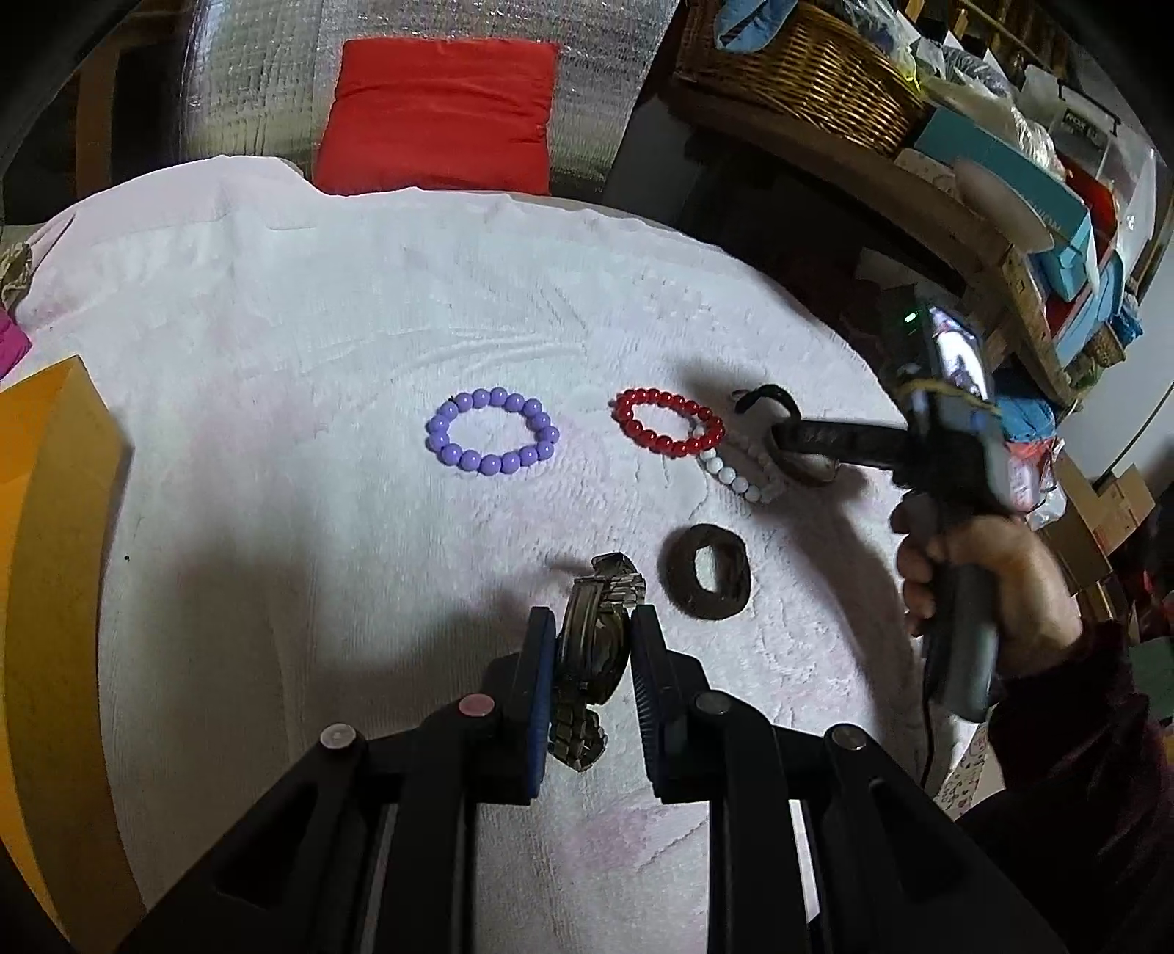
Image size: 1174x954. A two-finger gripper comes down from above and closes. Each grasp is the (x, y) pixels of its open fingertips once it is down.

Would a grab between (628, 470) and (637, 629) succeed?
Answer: No

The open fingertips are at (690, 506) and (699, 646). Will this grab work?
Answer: Yes

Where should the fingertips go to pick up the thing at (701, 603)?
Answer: [[703, 651], [713, 509]]

